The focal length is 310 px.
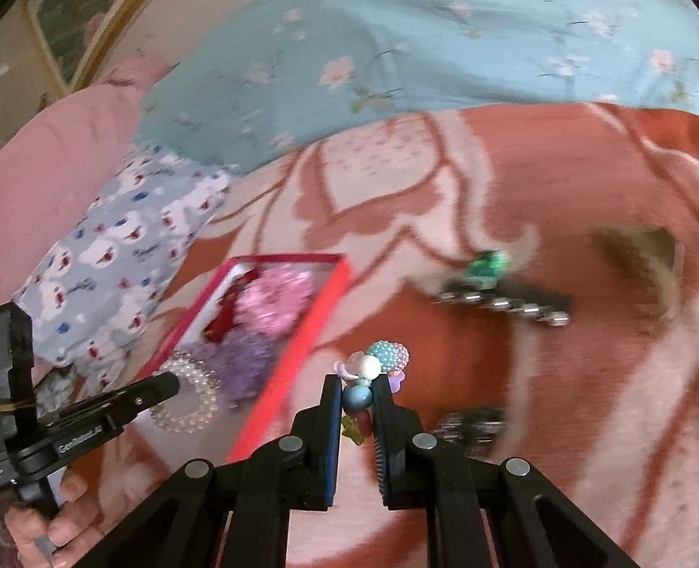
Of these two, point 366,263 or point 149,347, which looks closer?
point 366,263

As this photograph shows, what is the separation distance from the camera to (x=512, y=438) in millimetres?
166

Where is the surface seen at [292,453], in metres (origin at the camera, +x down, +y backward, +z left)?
(0.042, -0.068, 0.014)

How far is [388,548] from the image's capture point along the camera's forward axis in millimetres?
147

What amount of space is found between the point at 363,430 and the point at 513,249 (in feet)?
0.859

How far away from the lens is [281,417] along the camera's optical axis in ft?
0.822

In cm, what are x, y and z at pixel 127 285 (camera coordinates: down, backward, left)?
(-0.4, -44.0, 38.9)

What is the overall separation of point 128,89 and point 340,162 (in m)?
0.674

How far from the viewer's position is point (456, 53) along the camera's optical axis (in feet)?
1.132

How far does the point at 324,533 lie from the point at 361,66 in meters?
0.574

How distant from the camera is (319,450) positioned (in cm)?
7.2

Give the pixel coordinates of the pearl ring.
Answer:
(187, 401)

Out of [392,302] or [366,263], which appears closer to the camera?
[392,302]

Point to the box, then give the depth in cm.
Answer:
[297, 341], 27.2 cm

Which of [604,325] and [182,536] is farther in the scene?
[604,325]

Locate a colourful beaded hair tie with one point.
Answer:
[379,359]

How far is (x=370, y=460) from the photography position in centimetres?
20.3

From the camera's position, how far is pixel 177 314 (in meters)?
0.451

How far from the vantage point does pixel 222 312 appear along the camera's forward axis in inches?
13.85

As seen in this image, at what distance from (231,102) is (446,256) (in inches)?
19.74
